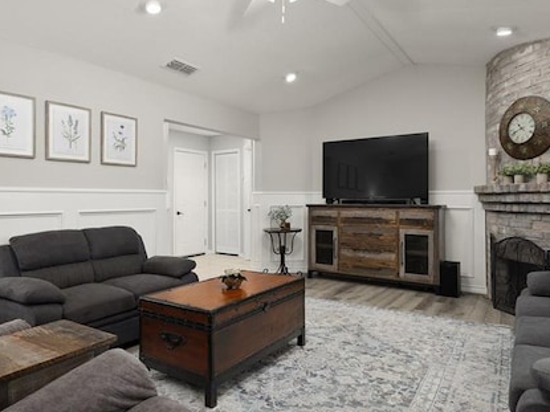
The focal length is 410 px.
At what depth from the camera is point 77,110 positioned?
392cm

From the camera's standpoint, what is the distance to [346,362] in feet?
9.50

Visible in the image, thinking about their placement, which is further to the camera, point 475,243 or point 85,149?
point 475,243

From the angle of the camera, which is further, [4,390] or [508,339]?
[508,339]

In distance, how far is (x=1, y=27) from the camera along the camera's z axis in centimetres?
320

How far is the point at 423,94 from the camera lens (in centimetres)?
546

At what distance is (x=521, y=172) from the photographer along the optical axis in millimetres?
4186

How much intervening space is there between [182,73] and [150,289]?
251 cm

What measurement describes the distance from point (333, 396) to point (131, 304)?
1.64m

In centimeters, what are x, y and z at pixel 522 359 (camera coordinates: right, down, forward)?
(110, 68, 185)

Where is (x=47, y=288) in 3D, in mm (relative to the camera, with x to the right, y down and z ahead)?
(-1523, 548, 2678)

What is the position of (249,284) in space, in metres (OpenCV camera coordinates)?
(-0.19, 0.57, 2.96)

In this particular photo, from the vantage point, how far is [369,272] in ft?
17.7

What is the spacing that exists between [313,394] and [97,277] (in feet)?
6.96

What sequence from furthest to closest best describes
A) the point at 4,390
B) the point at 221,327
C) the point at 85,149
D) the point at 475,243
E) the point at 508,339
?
1. the point at 475,243
2. the point at 85,149
3. the point at 508,339
4. the point at 221,327
5. the point at 4,390

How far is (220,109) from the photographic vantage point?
5.68 meters

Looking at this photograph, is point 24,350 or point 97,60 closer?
point 24,350

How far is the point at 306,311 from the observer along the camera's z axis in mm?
4139

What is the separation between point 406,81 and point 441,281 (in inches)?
105

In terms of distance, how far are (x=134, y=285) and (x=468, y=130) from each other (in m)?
4.33

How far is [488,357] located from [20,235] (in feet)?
12.7

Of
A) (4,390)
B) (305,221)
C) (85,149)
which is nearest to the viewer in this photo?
(4,390)

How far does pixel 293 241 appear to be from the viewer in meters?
6.44
